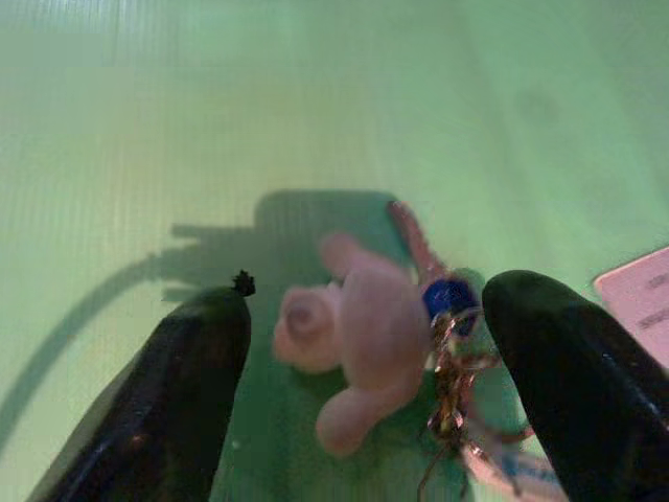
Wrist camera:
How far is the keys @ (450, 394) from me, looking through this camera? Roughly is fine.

about 11 centimeters

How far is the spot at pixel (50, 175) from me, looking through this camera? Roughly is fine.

about 14 centimeters

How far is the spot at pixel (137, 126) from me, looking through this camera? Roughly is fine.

about 14 centimeters

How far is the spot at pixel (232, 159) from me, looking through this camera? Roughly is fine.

about 14 centimeters

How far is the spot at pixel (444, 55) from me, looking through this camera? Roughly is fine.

about 17 centimeters

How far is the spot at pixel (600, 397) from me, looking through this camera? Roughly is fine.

about 7 centimeters

